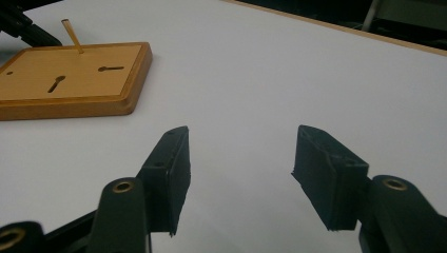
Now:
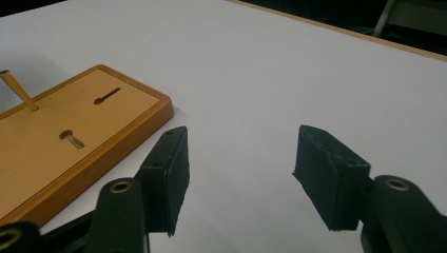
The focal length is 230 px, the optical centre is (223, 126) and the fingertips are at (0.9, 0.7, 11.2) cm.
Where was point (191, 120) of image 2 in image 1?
[189, 116]
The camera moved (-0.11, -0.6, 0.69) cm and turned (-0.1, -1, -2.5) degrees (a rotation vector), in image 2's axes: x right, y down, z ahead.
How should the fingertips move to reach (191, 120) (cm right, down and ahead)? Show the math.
Match in image 1: (189, 116)
Lens distortion: small
Corrected for the turn = (189, 116) rotated by (0.1, 1, 2.5) degrees = (194, 114)
Disparity in y = 114 - 120 = -6 px, too small to triangulate
Depth by eye ≈ 23.1 cm
Right of the camera = (x - centre x) * depth / focal length = (191 - 223) * 23.1 / 230 = -3.2 cm
Down from the camera = (y - centre y) * depth / focal length = (120 - 126) * 23.1 / 230 = -0.6 cm
Offset = (right, down, depth) - fingertips = (-3.2, -0.6, 23.1) - (0.9, 0.7, 11.2) = (-4.1, -1.3, 11.9) cm
Between the fingers? no
